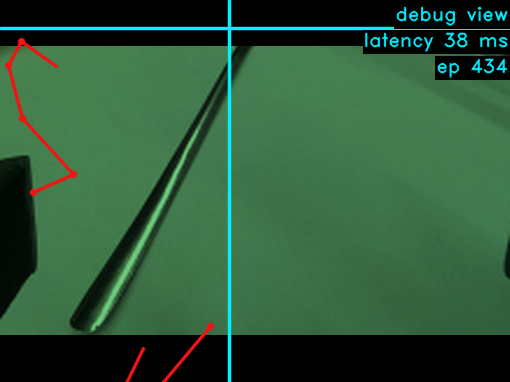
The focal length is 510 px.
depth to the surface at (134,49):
22 cm.
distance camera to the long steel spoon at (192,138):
18 cm.
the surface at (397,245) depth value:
16 cm.
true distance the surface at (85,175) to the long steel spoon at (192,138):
4 cm.
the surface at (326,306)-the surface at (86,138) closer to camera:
The surface at (326,306).
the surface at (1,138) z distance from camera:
19 cm.
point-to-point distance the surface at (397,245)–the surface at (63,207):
11 cm.
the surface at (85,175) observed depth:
18 cm.
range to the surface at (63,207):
17 cm.
